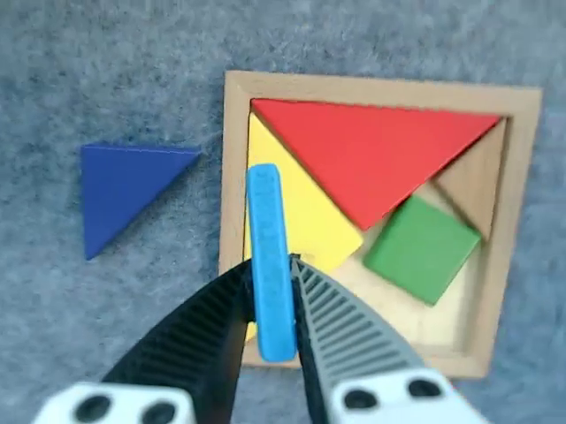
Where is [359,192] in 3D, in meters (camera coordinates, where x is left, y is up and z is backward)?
(-0.031, 0.008, -0.161)

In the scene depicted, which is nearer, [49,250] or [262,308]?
[262,308]

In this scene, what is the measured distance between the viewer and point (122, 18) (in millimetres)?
156

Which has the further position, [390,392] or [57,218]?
[57,218]

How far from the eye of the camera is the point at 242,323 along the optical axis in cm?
11.3

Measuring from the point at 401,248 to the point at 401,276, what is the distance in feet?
0.04

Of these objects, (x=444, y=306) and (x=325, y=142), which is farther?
(x=444, y=306)

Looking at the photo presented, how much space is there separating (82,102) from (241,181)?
0.237ft

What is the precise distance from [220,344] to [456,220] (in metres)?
0.11

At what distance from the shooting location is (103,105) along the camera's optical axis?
0.535 feet

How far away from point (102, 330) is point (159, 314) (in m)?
0.03

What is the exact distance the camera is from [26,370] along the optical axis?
192 mm

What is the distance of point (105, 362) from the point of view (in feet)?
0.62

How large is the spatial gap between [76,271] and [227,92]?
0.347ft

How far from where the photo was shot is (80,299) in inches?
7.21

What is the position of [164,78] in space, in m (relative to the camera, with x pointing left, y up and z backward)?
(0.048, 0.054, -0.161)

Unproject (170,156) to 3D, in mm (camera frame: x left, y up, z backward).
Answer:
(45, 22, -159)

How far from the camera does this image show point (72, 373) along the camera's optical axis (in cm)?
19.2

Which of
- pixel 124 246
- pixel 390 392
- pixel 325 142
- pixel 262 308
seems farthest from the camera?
pixel 124 246

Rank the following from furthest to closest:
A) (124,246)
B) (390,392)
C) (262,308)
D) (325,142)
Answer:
(124,246), (325,142), (262,308), (390,392)

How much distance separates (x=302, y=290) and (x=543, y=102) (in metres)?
0.13

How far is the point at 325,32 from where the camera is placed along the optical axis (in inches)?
6.23

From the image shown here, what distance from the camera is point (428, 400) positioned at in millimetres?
74
